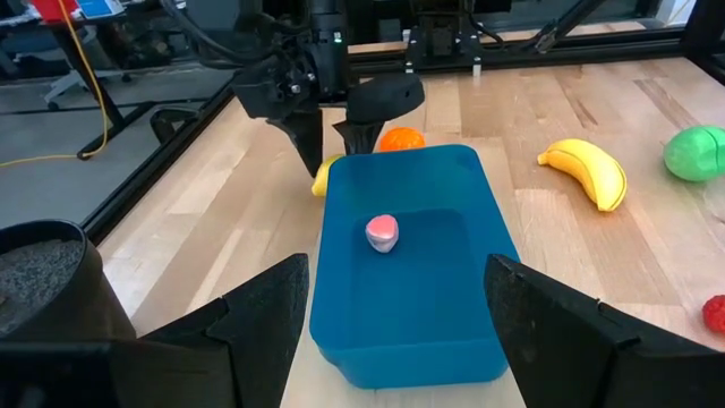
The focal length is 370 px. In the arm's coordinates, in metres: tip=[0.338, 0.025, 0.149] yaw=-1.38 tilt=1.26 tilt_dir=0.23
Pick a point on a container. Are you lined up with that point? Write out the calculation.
Container: at (401, 326)
Spot straight below the gripper: below the image
Error right in the image ≈ -0.003 m
Error up in the image ≈ 0.083 m
Image right, in the arm's axes = (cos(yaw), sin(yaw)) = (cos(-1.38), sin(-1.38)) = (0.190, -0.982)
Image up, in the arm's axes = (-sin(yaw), cos(yaw)) = (0.982, 0.190)
Move = error right * image right + error up * image up = -0.003 * (0.190, -0.982) + 0.083 * (0.982, 0.190) = (0.081, 0.019) m
Target = tip + move = (0.338, 0.025) + (0.081, 0.019) = (0.419, 0.044) m
Length of the move = sqrt(0.081^2 + 0.019^2) = 0.083 m
Lined up (within 0.02 m)? 0.083 >= 0.02, so no
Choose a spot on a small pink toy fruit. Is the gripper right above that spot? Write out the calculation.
Small pink toy fruit: at (381, 230)
Spot straight below the gripper: below the image
Error right in the image ≈ -0.013 m
Error up in the image ≈ 0.158 m
Image right, in the arm's axes = (cos(yaw), sin(yaw)) = (cos(-1.38), sin(-1.38)) = (0.190, -0.982)
Image up, in the arm's axes = (-sin(yaw), cos(yaw)) = (0.982, 0.190)
Move = error right * image right + error up * image up = -0.013 * (0.190, -0.982) + 0.158 * (0.982, 0.190) = (0.153, 0.043) m
Target = tip + move = (0.338, 0.025) + (0.153, 0.043) = (0.491, 0.068) m
Length of the move = sqrt(0.153^2 + 0.043^2) = 0.159 m
Lined up (within 0.02 m)? 0.159 >= 0.02, so no
